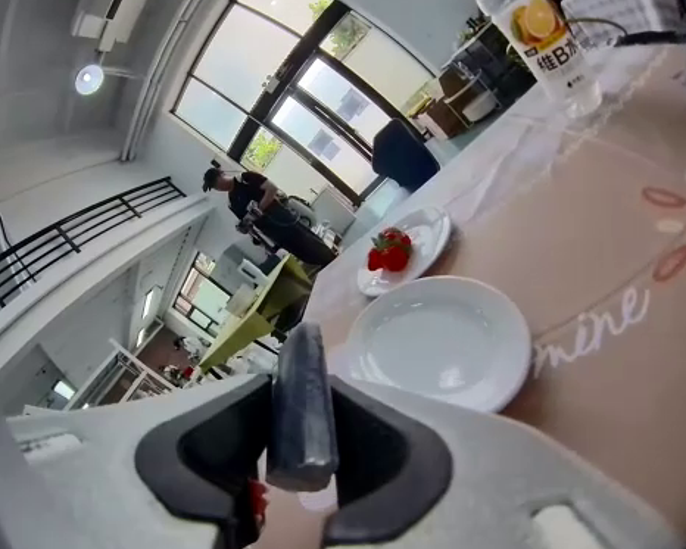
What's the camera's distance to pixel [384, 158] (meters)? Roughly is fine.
About 1.32 meters.
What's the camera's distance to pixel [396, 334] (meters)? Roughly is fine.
About 0.21 meters.
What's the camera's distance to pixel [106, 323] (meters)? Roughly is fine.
About 2.54 meters.
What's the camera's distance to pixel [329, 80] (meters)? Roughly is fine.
About 2.96 meters.
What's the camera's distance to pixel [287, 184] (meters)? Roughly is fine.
About 3.90 meters.
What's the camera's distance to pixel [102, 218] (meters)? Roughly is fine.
About 2.12 meters.
